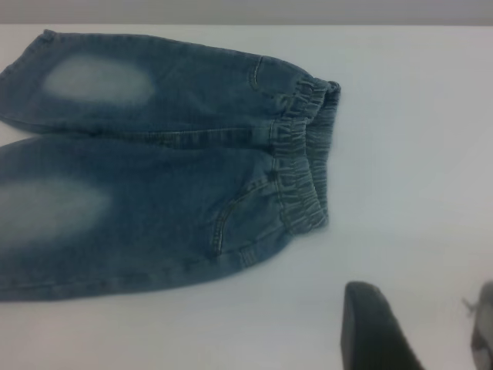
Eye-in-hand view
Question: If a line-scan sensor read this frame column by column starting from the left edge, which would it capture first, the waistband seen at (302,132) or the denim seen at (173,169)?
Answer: The denim.

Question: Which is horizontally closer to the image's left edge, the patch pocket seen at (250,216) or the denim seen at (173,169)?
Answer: The denim.

